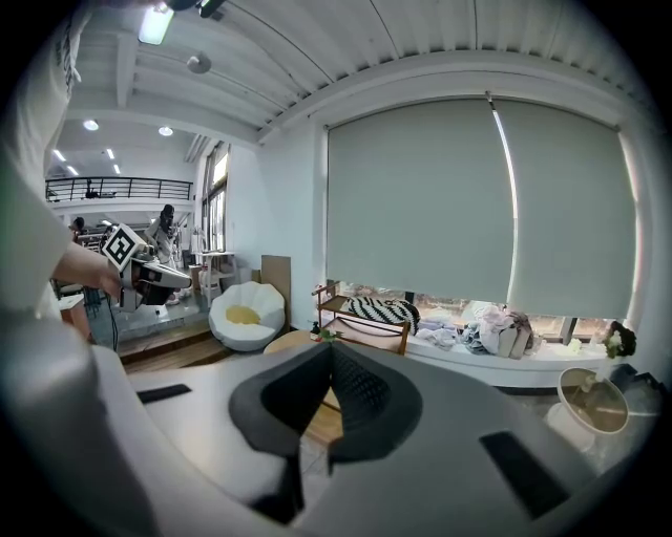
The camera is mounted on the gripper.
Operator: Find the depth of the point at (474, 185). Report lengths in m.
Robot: It's roughly 0.92 m from the lens.
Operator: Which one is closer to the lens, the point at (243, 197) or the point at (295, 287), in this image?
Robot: I'd say the point at (295, 287).
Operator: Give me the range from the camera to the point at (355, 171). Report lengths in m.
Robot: Its depth is about 1.45 m.
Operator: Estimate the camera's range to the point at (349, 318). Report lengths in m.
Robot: 1.49 m or so.
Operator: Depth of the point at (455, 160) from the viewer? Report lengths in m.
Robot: It's 0.96 m away.
